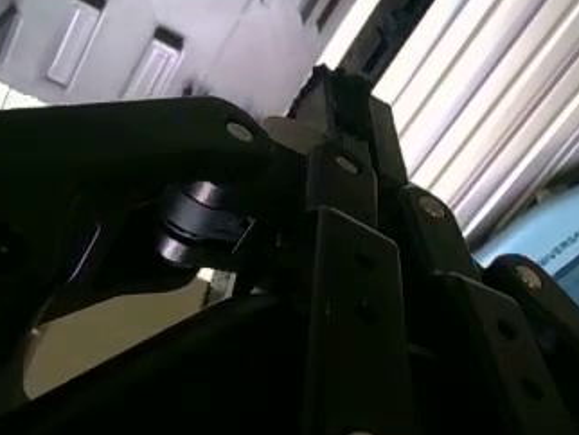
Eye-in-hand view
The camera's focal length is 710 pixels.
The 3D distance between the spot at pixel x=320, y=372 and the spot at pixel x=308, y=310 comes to 0.5 inches.
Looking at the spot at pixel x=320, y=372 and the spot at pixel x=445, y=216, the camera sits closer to the spot at pixel x=320, y=372.
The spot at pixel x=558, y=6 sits 15.6 inches from the camera.
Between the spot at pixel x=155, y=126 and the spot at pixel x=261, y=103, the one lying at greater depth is the spot at pixel x=261, y=103.
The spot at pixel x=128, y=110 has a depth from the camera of 4.0 inches.
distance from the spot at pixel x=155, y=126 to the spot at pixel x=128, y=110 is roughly 0.2 inches
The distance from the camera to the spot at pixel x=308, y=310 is 3.3 inches.
